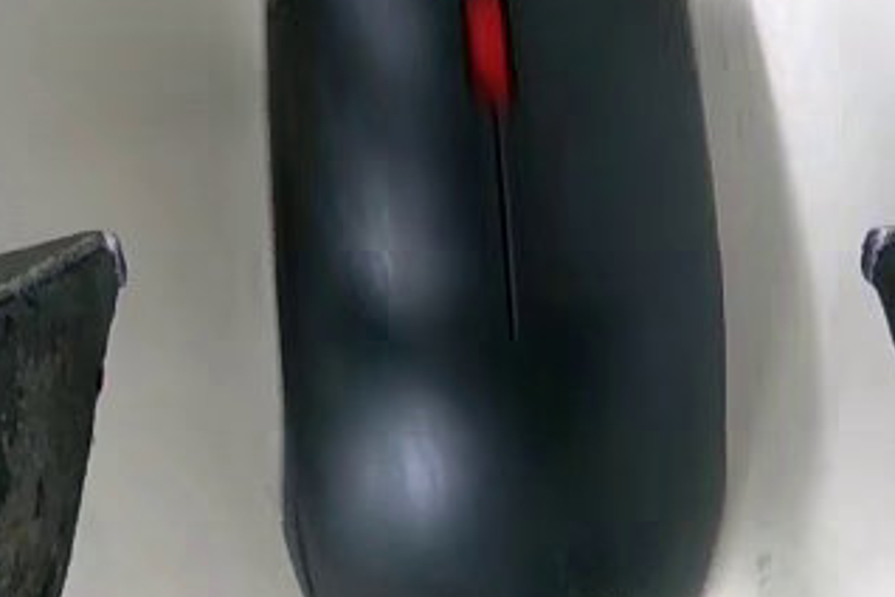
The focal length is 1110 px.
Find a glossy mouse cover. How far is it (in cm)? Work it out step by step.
Location: (496, 274)
Endpoints: (280, 325), (722, 307)
Span in the image = √((722 - 280)² + (325 - 307)²) = 442 px
Real span ≈ 5.9 cm
Depth = focal length · real span / span in the image = 1110 · 5.9 / 442 = 14.8 cm
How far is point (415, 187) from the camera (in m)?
0.140
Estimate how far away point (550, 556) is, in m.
0.134
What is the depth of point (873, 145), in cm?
16.4
